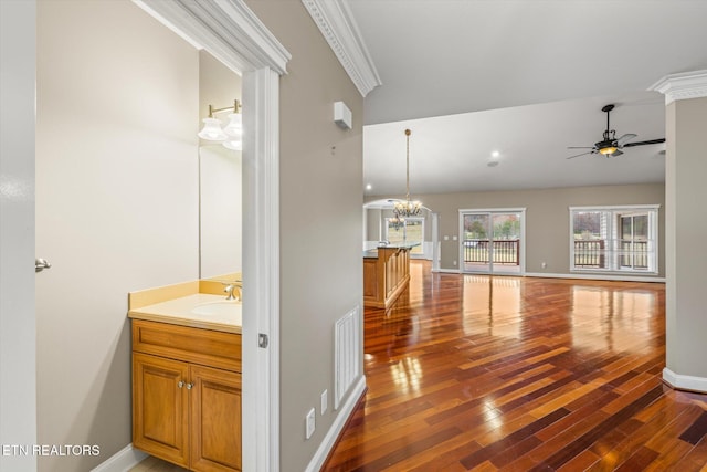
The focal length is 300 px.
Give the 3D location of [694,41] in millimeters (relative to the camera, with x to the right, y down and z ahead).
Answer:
(2262, -1291, 1982)

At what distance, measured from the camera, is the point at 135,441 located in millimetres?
1756

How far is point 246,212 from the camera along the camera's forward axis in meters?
1.22

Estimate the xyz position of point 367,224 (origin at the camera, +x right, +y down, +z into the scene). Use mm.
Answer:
(652, -521, 14094)

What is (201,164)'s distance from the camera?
221 centimetres

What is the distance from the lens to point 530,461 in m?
1.77

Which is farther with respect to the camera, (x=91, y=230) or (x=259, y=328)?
(x=91, y=230)

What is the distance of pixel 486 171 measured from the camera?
782 centimetres

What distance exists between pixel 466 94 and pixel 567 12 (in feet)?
2.99

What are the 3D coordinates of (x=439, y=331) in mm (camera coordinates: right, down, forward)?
(1138, 1263, 3969)

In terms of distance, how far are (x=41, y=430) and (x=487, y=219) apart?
377 inches

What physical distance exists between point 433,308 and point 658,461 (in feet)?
11.0

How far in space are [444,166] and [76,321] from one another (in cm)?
755

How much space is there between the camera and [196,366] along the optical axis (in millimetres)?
1559

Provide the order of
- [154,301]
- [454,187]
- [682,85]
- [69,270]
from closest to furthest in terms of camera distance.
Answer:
[69,270], [154,301], [682,85], [454,187]

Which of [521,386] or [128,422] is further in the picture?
[521,386]

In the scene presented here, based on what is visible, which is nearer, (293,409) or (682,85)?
(293,409)

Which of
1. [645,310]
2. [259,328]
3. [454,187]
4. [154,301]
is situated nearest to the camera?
[259,328]

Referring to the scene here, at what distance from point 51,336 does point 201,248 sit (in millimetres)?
943

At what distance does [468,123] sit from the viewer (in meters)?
5.76

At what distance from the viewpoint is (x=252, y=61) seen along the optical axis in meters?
1.15

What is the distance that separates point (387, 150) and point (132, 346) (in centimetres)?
620

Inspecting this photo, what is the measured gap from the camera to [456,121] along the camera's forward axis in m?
5.68
